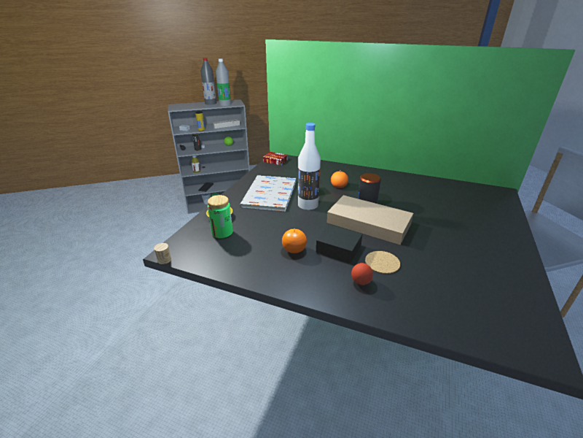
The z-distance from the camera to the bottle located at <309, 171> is 1.15 meters.
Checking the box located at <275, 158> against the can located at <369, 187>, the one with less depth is the can.
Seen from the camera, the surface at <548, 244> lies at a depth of 1.70 meters.
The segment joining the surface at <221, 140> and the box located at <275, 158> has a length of 1.37 meters.
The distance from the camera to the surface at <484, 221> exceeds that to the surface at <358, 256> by 0.16 meters.
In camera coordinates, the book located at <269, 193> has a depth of 1.30 meters.
